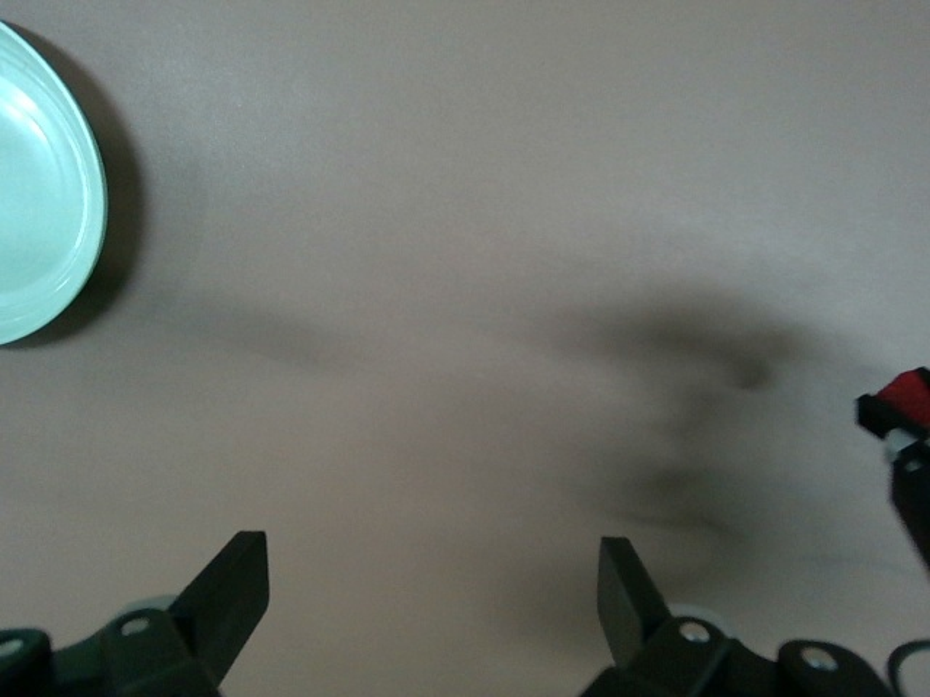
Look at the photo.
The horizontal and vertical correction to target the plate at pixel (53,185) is 9.4 inches to the left and 5.8 inches up.
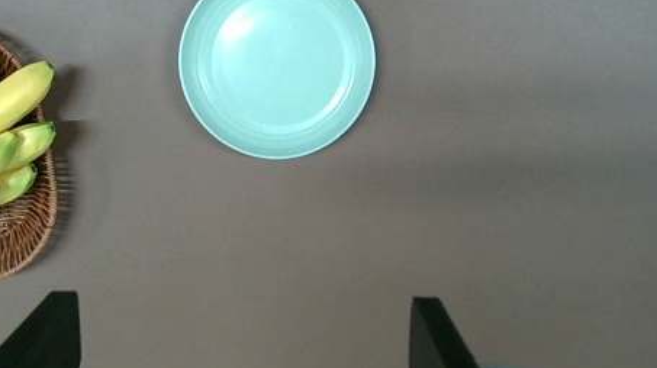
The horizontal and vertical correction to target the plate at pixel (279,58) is 0.3 inches to the right and 3.3 inches up.
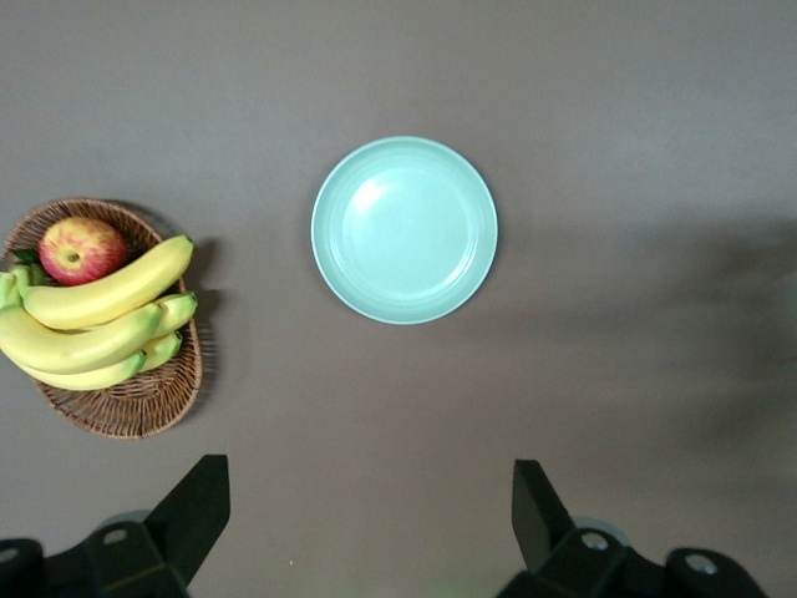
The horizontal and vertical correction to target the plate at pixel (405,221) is 0.5 inches to the right and 4.7 inches up.
